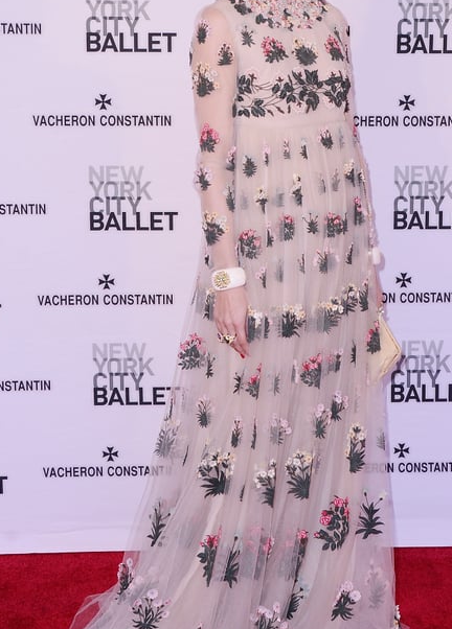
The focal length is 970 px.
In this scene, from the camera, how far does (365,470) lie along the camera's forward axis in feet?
8.79

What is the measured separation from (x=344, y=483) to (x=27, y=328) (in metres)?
1.40

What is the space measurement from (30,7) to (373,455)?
1.86 m

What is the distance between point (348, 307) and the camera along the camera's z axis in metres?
2.55

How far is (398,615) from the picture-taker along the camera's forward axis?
275 centimetres

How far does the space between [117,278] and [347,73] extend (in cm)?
128

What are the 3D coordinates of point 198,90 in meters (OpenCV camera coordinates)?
(-0.07, -0.55, 2.37)

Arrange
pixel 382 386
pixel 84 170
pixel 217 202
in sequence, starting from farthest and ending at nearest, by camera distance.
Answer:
pixel 84 170
pixel 382 386
pixel 217 202

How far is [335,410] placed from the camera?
2586 millimetres

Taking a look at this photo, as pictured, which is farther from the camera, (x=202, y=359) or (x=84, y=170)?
(x=84, y=170)

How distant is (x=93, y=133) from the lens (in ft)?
10.9

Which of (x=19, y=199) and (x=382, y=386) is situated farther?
(x=19, y=199)

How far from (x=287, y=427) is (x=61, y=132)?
4.69 feet

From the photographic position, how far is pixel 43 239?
3.42 m

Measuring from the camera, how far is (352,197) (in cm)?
254

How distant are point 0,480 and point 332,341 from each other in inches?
64.1

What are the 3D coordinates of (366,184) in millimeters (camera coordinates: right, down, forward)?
(388, -359, 2647)

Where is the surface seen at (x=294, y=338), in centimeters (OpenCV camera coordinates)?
(17, 6, 246)

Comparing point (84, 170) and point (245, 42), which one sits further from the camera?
point (84, 170)

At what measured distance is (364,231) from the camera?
262 centimetres

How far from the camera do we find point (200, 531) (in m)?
2.54

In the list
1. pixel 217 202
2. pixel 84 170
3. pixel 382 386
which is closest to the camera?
pixel 217 202

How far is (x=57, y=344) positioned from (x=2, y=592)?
866 millimetres
